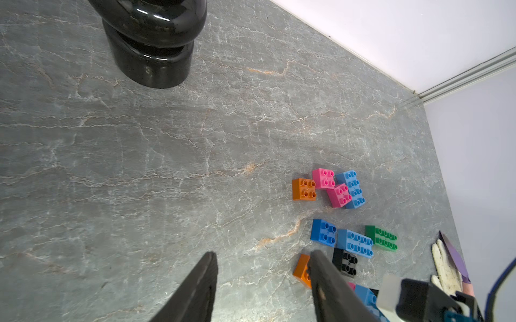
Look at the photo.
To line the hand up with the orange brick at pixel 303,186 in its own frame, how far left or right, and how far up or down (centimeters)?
The alignment correction needed for the orange brick at pixel 303,186 in the end effector's frame is 6.9 cm right and 7.8 cm down.
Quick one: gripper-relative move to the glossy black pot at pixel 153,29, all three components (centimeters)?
The fingertips need to go 9.7 cm left, 11.2 cm up and 13.4 cm forward.
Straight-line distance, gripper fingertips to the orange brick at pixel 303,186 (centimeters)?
It measures 20.5 cm.
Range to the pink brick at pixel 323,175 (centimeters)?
About 31.1 cm.
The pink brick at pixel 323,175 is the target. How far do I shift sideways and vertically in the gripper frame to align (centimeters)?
In the end effector's frame, pointing the fingers straight at the pink brick at pixel 323,175 calls for a shift of 10.9 cm right and 7.6 cm down.
